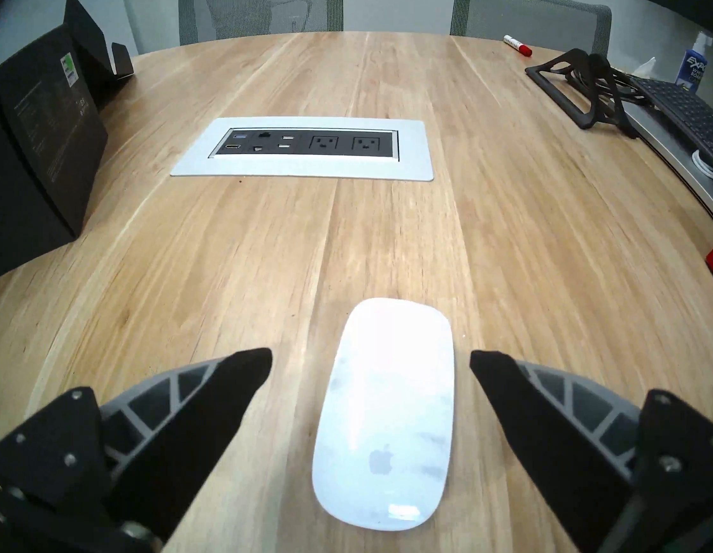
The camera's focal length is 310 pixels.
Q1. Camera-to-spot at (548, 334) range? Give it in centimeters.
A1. Close to 17.1 cm.

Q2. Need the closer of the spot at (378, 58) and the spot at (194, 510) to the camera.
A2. It's the spot at (194, 510).

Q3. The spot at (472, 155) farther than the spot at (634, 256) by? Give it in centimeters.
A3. The spot at (472, 155) is farther by 8.6 cm.

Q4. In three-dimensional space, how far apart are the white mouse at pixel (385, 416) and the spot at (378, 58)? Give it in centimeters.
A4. roughly 57.4 cm

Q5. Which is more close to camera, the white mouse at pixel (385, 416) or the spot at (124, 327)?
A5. The white mouse at pixel (385, 416) is closer to the camera.

